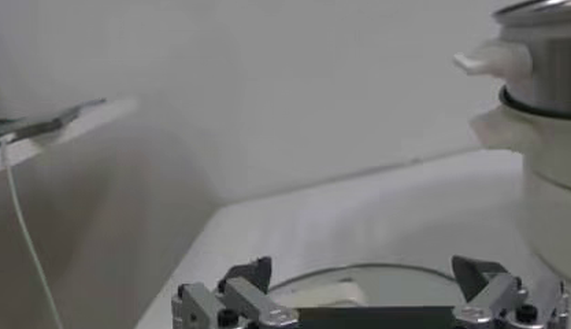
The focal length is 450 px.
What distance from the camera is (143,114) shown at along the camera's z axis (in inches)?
29.55

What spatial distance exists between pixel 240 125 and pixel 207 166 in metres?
0.091

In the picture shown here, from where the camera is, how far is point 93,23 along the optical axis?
71.6cm

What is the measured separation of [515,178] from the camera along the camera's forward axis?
555 mm

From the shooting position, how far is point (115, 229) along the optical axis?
0.821 m

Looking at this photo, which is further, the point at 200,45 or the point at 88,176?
the point at 88,176

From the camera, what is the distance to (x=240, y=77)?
71.2cm

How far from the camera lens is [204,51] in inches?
27.83

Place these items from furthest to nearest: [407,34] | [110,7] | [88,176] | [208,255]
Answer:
[88,176] → [110,7] → [407,34] → [208,255]

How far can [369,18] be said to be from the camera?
0.660 m

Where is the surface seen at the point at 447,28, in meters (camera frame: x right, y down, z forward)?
(0.241, -0.203, 0.649)

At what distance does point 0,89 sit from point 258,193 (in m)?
0.439

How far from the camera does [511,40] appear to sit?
0.320 m

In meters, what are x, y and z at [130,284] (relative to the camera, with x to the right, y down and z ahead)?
(-0.277, 0.217, 0.852)

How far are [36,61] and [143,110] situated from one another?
0.177 metres

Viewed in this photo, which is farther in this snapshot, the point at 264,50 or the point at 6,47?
the point at 6,47

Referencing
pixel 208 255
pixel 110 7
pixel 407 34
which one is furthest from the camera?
pixel 110 7

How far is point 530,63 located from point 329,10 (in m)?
0.411

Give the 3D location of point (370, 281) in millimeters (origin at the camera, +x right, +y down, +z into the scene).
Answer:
(83, 113, 431)

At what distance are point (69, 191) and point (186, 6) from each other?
37.5cm

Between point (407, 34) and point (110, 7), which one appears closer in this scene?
point (407, 34)

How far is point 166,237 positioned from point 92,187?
149mm

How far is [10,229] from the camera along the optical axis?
2.778 ft
